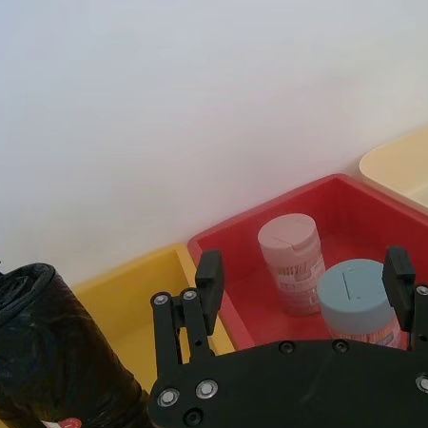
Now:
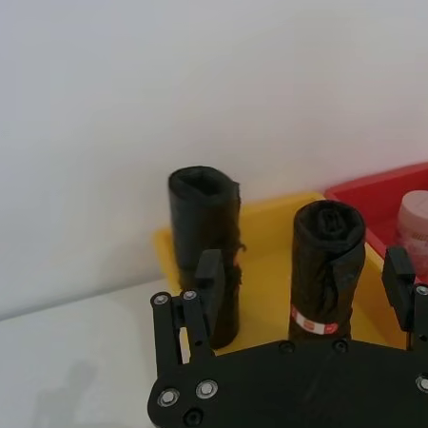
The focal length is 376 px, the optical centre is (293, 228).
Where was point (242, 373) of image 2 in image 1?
on the gripper
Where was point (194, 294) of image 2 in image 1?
on the gripper
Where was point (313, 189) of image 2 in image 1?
[176, 242]
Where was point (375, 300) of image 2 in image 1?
hidden
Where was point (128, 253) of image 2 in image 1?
out of view
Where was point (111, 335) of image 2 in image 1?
out of view
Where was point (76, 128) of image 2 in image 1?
out of view
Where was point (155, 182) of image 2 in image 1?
out of view
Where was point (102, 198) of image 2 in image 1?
out of view
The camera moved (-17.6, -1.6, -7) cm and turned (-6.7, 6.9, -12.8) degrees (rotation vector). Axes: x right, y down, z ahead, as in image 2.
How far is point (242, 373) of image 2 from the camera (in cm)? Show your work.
Same point in image 1: it moves with the camera, so can't triangulate
Estimated depth ~ 11.1 cm
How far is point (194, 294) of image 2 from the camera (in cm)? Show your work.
Same point in image 1: it moves with the camera, so can't triangulate
Estimated depth ~ 15.0 cm
